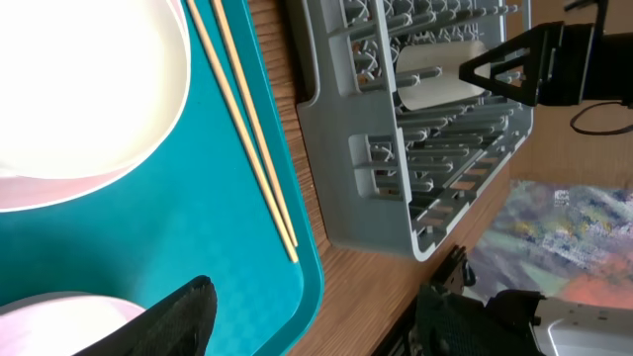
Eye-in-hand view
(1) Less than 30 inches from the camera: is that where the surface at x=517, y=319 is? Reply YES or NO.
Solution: YES.
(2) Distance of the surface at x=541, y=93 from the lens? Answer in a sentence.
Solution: The surface at x=541, y=93 appears at a camera distance of 11.0 inches.
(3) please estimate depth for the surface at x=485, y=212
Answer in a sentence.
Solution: The surface at x=485, y=212 appears at a camera distance of 29.2 inches.
